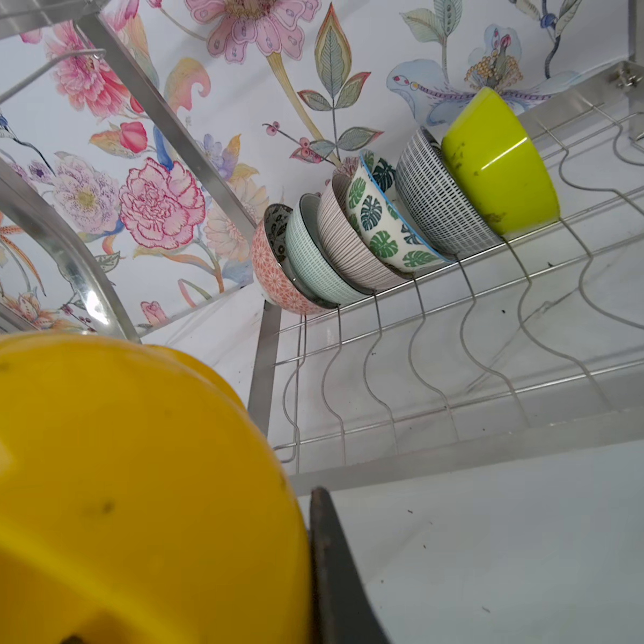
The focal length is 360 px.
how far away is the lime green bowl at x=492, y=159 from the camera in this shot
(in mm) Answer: 249 millimetres
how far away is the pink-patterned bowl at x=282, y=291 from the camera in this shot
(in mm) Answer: 328 millimetres
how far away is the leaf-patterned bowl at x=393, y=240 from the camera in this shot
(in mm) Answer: 283 millimetres
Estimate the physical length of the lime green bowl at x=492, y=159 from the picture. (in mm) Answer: 97 millimetres
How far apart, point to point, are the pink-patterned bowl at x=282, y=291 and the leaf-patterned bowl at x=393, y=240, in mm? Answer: 105 millimetres
